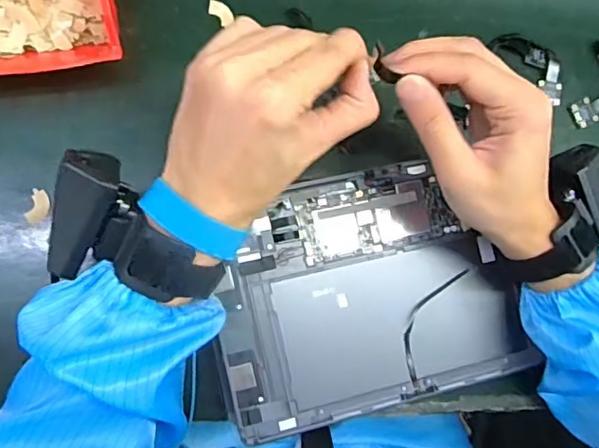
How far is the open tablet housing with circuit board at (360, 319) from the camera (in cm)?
38.5
